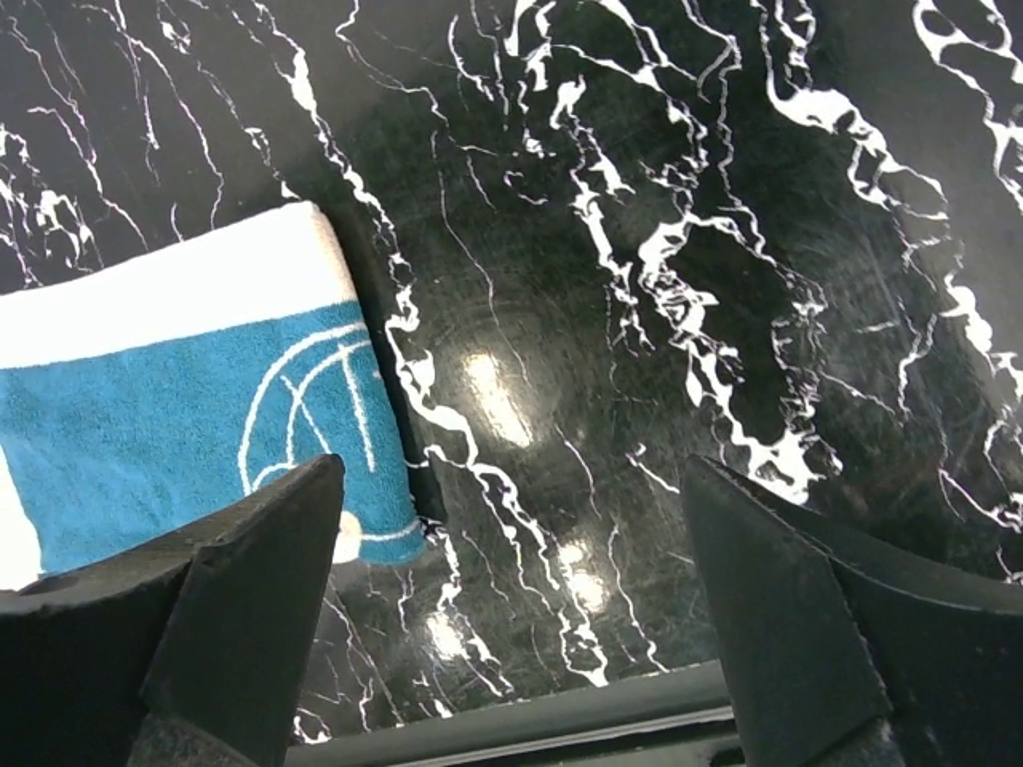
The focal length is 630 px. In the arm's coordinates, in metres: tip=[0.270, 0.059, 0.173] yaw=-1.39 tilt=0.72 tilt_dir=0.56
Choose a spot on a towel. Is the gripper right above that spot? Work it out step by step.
Towel: at (183, 374)
Going straight down, the gripper lands at: (618, 361)
Error right in the picture ≈ -0.238 m
Error up in the picture ≈ -0.013 m
Picture right, in the arm's axes = (cos(yaw), sin(yaw)) = (cos(-1.39), sin(-1.39)) = (0.180, -0.984)
Picture up, in the arm's axes = (-sin(yaw), cos(yaw)) = (0.984, 0.180)
Move = error right × picture right + error up × picture up = -0.238 × (0.180, -0.984) + (-0.013) × (0.984, 0.180) = (-0.056, 0.232) m
Goal = tip + move = (0.270, 0.059) + (-0.056, 0.232) = (0.214, 0.291) m
Length of the move = √((-0.056)² + 0.232²) = 0.239 m
Lined up (within 0.02 m)? 0.239 ≥ 0.02, so no
